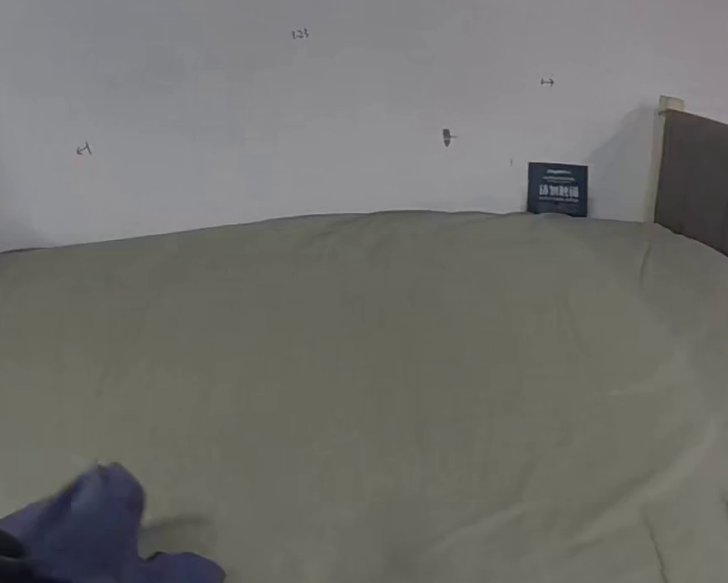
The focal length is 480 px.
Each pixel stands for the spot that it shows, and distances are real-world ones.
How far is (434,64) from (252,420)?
3.299ft

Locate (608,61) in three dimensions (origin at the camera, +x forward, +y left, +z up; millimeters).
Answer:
(1111, -670, 631)

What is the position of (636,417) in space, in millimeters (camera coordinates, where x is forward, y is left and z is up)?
(483, -317, -123)

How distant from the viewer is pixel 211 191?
1241 millimetres

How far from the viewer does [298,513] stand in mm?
375

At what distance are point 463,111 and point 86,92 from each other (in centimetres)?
98.9

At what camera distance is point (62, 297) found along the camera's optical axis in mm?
831

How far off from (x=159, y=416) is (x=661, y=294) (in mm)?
805

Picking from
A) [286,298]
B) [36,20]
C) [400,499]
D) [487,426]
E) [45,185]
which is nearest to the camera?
[400,499]

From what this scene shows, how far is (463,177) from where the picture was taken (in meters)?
1.251

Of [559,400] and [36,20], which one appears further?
[36,20]

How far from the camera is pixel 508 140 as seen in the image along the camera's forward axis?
1.210 meters

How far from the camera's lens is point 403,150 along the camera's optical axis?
3.994ft

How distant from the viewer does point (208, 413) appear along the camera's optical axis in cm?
49.5

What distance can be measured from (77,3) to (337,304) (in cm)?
109.9

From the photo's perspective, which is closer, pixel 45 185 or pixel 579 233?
pixel 579 233

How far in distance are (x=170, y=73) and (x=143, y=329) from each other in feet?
2.552

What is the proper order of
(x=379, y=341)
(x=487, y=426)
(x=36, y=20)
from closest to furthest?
(x=487, y=426) < (x=379, y=341) < (x=36, y=20)

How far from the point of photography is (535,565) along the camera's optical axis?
33.0 centimetres

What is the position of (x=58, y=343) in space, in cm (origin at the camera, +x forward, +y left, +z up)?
(65.4, 48.9, -6.7)

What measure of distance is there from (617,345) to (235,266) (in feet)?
2.217

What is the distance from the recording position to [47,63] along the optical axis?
1050mm

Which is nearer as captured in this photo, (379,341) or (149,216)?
(379,341)
